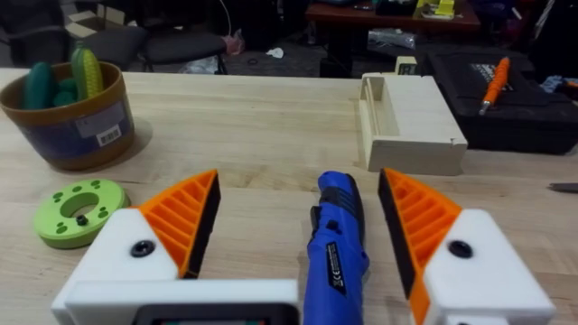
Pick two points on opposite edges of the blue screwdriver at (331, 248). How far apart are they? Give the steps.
Physical size ≈ 5.2 cm
Edge pixels: (307, 246), (365, 251)
Apparent size = √((365 - 307)² + (251 - 246)²) = 58 px
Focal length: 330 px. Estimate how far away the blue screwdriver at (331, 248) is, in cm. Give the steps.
Distance from the camera = focal length · physical size / apparent size = 330 · 5.2 / 58 = 29.6 cm
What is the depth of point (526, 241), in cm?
34.3
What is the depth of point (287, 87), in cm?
61.6
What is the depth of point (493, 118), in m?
0.423
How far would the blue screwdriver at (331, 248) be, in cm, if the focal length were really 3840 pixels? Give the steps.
Distance from the camera = focal length · physical size / apparent size = 3840 · 5.2 / 58 = 344.3 cm
